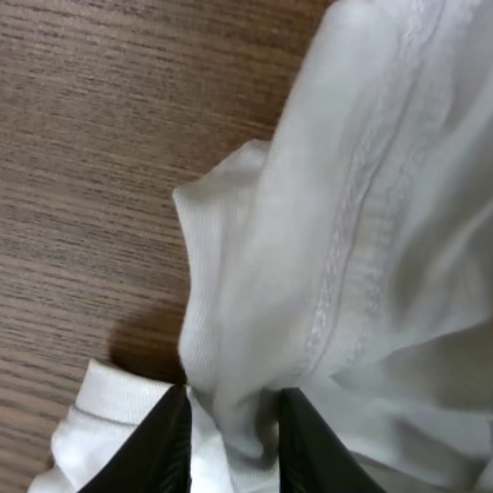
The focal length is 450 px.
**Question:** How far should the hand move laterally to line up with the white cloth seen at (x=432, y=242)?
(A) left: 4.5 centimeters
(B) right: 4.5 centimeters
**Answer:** B

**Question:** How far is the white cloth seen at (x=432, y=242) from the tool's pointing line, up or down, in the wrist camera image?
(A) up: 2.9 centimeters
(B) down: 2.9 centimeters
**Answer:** A

